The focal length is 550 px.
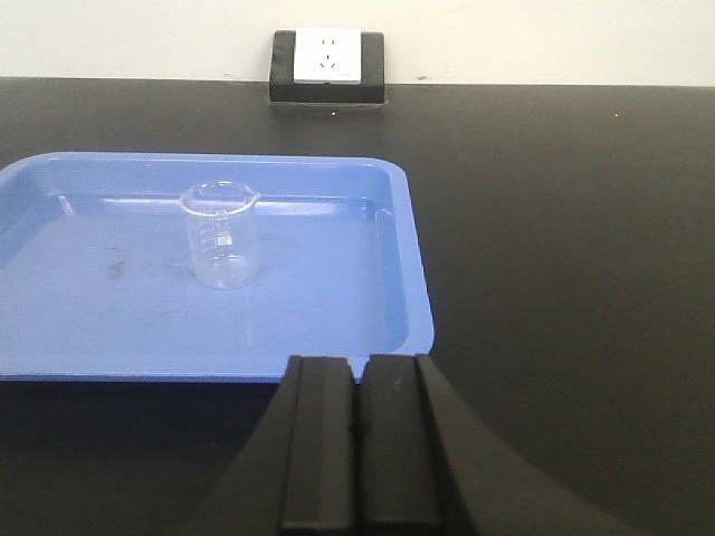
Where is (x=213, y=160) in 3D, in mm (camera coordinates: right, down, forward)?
(-126, -79, 488)

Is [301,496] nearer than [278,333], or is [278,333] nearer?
[301,496]

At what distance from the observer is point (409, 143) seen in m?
0.617

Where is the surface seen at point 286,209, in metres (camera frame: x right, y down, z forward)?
(-0.062, -0.036, 0.482)

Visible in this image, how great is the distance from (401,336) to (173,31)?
0.621 m

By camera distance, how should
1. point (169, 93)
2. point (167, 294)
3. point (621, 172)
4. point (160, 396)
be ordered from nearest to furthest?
point (160, 396) < point (167, 294) < point (621, 172) < point (169, 93)

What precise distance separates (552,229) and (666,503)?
245 mm

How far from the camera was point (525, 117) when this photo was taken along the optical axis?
686 mm

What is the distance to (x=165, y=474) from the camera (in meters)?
0.268

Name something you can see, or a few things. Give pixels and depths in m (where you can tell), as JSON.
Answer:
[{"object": "blue plastic tray", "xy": [336, 324], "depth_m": 0.361}, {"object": "small clear glass beaker", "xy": [220, 235]}]

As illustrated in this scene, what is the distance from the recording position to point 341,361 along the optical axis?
11.2cm

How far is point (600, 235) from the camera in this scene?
0.457m

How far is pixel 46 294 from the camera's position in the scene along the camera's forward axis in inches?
14.90

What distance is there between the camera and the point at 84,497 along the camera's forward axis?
10.13 inches

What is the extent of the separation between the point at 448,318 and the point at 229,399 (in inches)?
5.82

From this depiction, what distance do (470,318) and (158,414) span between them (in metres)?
0.199

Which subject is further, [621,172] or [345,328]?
[621,172]

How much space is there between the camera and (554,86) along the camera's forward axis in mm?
794
